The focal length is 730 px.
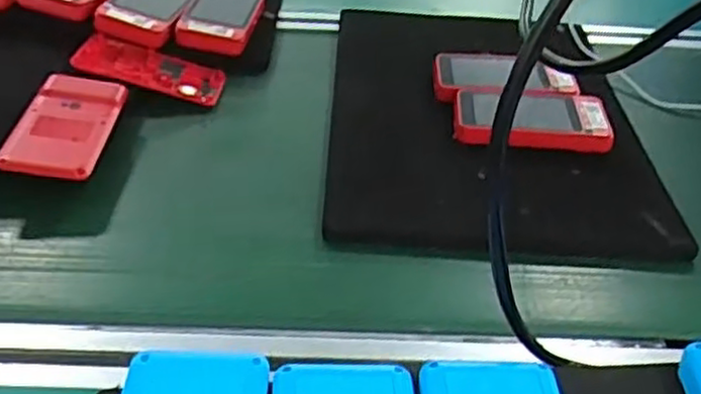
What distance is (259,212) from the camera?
0.507 meters

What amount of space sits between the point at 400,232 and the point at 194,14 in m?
0.323

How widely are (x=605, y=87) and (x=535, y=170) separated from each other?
168mm

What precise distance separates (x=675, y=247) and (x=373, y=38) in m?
0.360

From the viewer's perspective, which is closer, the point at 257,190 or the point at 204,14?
the point at 257,190

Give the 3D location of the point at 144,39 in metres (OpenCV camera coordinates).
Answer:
(-0.182, -0.139, 0.643)

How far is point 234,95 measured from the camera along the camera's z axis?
642mm

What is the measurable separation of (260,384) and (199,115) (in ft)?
1.107

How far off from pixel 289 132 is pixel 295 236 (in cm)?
12.8

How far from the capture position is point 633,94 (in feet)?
2.283

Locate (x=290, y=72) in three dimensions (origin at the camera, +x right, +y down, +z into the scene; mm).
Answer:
(-57, -118, 685)

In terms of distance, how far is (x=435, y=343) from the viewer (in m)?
0.419

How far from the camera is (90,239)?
1.566ft

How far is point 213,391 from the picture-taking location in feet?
1.021

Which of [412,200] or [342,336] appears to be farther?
[412,200]

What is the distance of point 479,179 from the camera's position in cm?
53.5

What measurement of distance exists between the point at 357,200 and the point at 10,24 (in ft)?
1.185

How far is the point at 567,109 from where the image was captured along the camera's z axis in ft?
1.944

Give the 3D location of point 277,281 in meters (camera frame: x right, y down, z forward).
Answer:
(-0.046, 0.053, 0.456)

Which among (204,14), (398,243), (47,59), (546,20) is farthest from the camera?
(204,14)

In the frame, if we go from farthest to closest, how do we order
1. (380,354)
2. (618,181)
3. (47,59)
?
(47,59), (618,181), (380,354)

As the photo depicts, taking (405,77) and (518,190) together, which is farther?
(405,77)

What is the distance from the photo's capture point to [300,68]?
693mm
